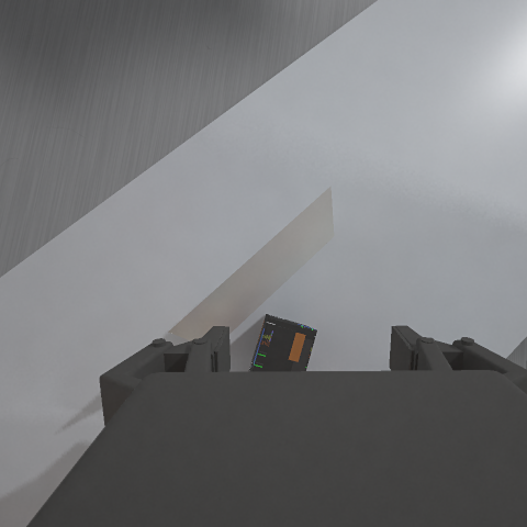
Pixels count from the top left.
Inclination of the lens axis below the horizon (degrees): 83°
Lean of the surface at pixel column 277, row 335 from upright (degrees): 90°
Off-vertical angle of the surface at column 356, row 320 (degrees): 90°
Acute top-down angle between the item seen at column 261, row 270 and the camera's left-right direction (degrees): 43°
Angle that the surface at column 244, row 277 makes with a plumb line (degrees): 21°
